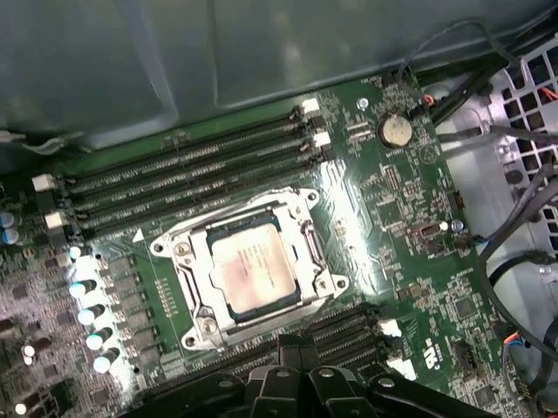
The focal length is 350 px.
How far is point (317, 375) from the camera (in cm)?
11.2
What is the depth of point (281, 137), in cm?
20.8
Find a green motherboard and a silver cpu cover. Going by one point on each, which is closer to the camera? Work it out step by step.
Green motherboard: at (353, 141), depth: about 21.9 cm
Silver cpu cover: at (253, 272), depth: about 19.5 cm
Comparison: 19.5 < 21.9
Answer: silver cpu cover
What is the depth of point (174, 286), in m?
0.195
